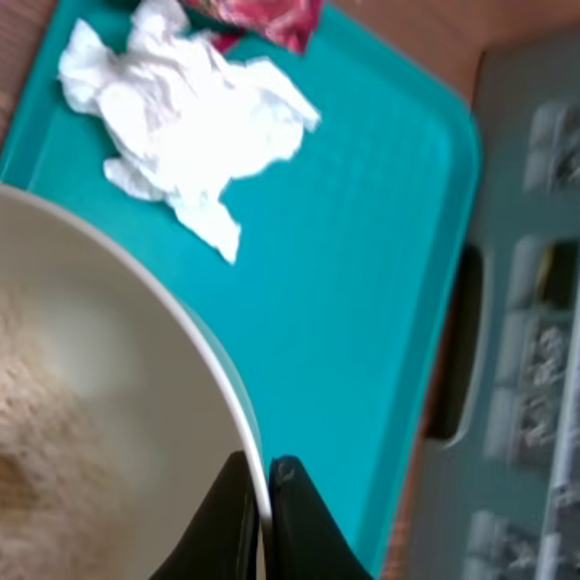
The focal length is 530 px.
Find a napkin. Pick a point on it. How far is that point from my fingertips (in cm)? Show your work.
Where the fingertips would meet: at (259, 477), depth ≈ 9.5 cm
Napkin: at (207, 118), depth ≈ 27.6 cm
Forward = object depth - fingertip depth = 27.6 - 9.5 = 18.1 cm
Right of the fingertips ≈ -2.9 cm
Down from the fingertips ≈ -12.5 cm
Straight-line distance = √(forward² + right² + down²) = √(18.1² + (-2.9)² + (-12.5)²) = 22.2 cm
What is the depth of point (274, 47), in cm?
32.7
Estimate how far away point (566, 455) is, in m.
0.32
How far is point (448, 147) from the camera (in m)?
0.40
